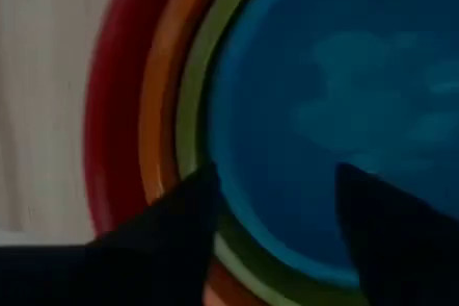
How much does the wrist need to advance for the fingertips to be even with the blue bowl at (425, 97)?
7.3 centimetres.
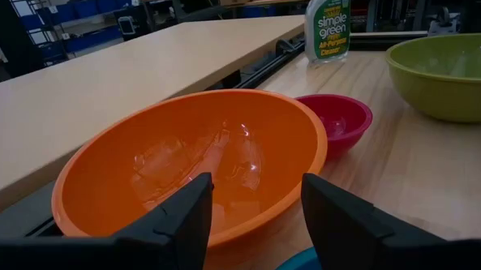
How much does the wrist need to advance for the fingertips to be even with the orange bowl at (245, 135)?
18.8 centimetres.
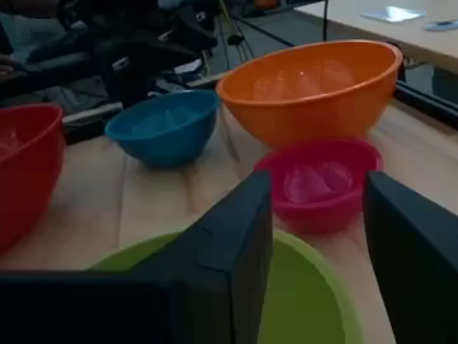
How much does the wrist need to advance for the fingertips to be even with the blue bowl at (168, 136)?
35.7 centimetres.
